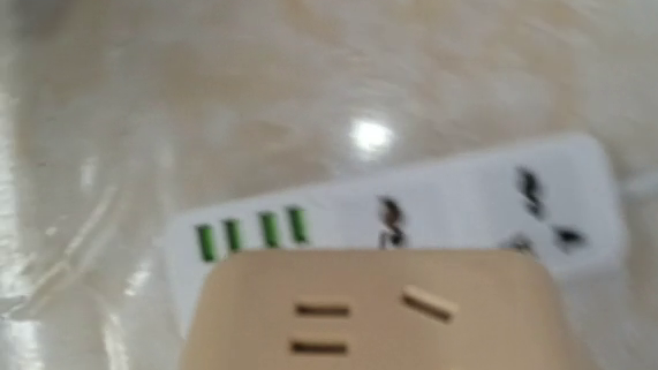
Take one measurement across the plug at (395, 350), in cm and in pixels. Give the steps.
Real size ≈ 5.3 cm
Opposite edges: (184, 350), (569, 350)
Apparent size = 569 - 184 = 385 px
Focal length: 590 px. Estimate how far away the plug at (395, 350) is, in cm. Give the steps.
Depth = focal length * real size / apparent size = 590 * 5.3 / 385 = 8.1 cm
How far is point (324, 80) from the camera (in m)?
0.23
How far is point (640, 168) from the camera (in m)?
0.23
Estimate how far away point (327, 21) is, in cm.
23.5
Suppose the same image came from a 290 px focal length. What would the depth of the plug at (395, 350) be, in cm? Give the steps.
Depth = focal length * real size / apparent size = 290 * 5.3 / 385 = 4.0 cm
